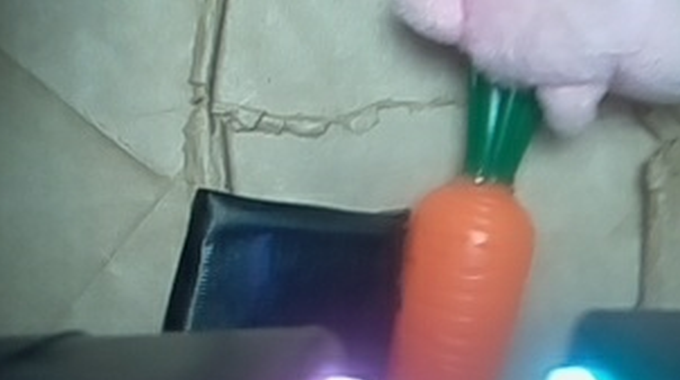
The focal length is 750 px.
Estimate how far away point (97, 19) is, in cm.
17.3
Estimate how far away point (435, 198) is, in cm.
17.0
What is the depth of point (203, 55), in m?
0.175
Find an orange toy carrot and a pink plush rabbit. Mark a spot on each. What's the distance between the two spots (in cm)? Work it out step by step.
Orange toy carrot: at (469, 232), depth ~ 16.4 cm
Pink plush rabbit: at (564, 1), depth ~ 15.3 cm
Gap across the image ~ 5.3 cm
Depth gap = 16.4 - 15.3 = 1.1 cm
Distance = sqrt(gap across the image**2 + depth gap**2) = sqrt(5.3**2 + 1.1**2) = 5.4 cm
